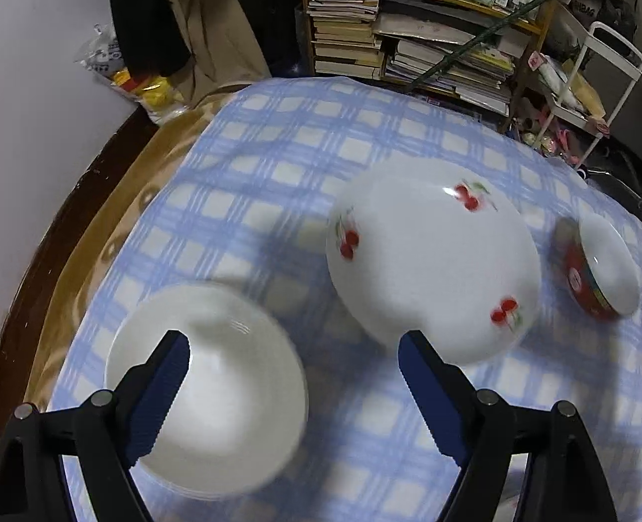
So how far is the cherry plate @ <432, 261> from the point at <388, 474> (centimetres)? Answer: 17.5 cm
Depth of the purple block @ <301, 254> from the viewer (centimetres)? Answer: not in frame
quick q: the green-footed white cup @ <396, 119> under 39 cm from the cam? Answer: green-footed white cup not visible
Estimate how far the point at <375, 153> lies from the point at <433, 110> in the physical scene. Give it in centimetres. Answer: 12.1 cm
